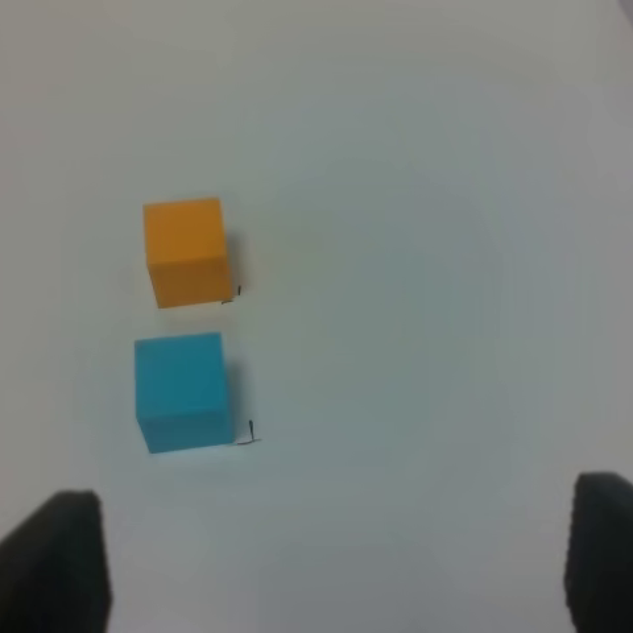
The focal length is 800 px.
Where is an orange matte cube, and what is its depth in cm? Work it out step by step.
Position in the image: (185, 231)
Edges: (181, 203), (193, 303)
Size in the image = √((193 − 181)² + (303 − 203)²) = 101 px
Actual size ≈ 5.4 cm
Depth = focal length × actual size / size in the image = 800 × 5.4 / 101 = 42.8 cm
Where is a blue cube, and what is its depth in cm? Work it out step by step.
Position in the image: (182, 381)
Edges: (174, 338), (188, 447)
Size in the image = √((188 − 174)² + (447 − 338)²) = 110 px
Actual size ≈ 5.2 cm
Depth = focal length × actual size / size in the image = 800 × 5.2 / 110 = 37.8 cm
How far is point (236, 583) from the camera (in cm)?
35.0
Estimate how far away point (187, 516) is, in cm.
36.7
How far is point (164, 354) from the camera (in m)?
0.370
